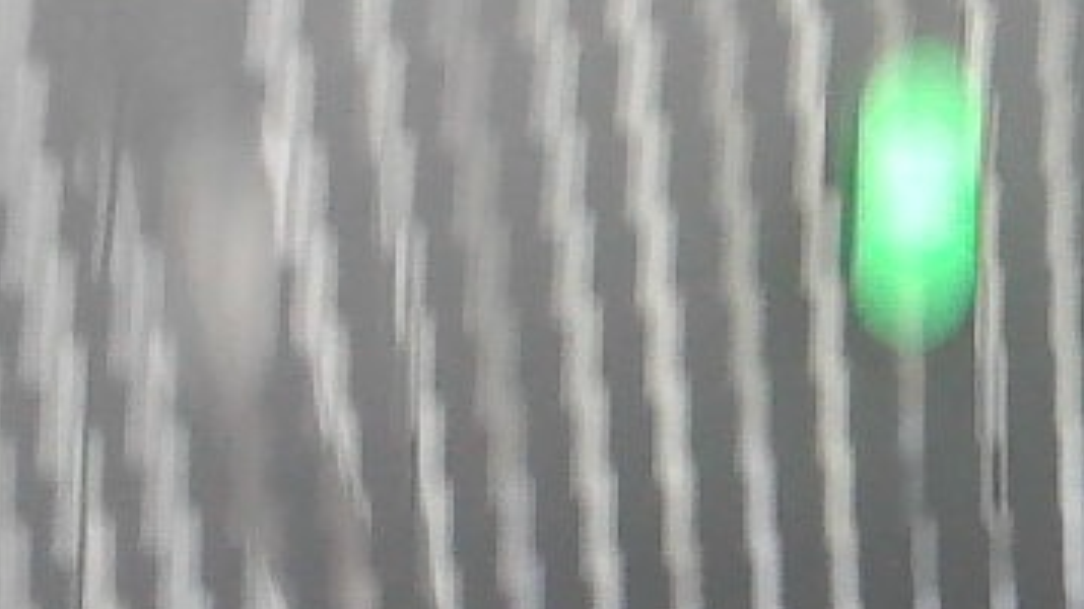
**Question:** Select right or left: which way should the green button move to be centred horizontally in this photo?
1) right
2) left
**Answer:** 2) left

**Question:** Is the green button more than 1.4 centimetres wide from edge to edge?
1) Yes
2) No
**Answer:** 1) Yes

